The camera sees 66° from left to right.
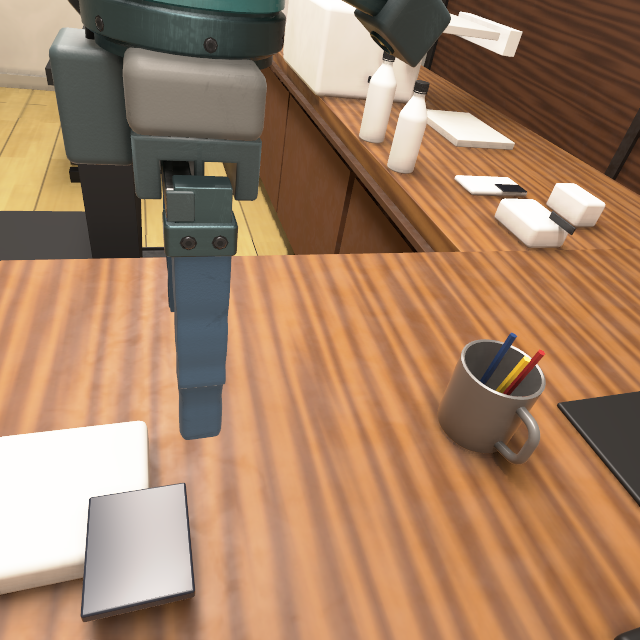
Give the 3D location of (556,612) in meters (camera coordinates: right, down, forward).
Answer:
(0.204, 0.253, 0.421)

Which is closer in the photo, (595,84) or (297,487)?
(297,487)

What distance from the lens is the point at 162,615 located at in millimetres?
373

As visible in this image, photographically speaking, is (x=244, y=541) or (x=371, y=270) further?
(x=371, y=270)

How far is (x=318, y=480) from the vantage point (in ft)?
1.595

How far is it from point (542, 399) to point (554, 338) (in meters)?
0.150

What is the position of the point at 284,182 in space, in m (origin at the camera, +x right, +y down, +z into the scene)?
(-0.157, -0.606, 2.150)

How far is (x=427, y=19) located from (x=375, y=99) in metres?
1.172

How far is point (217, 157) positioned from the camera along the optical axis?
150 millimetres

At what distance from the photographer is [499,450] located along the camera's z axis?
523mm

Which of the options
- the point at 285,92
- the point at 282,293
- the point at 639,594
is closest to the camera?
the point at 639,594

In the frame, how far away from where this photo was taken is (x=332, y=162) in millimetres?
1570

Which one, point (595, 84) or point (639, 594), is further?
point (595, 84)

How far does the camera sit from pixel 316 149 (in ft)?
5.617

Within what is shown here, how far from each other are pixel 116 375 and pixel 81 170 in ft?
1.301

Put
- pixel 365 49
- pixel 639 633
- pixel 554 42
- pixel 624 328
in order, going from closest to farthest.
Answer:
1. pixel 639 633
2. pixel 624 328
3. pixel 365 49
4. pixel 554 42

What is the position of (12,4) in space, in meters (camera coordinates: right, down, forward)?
(-2.011, -2.063, 3.189)

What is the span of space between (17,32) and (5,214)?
299.3cm

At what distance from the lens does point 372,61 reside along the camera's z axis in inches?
61.96

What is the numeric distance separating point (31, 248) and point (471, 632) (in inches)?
43.55

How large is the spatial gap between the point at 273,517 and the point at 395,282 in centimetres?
45.3

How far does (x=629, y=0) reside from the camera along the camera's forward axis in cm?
235.4

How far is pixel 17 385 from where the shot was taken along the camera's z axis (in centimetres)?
51.9
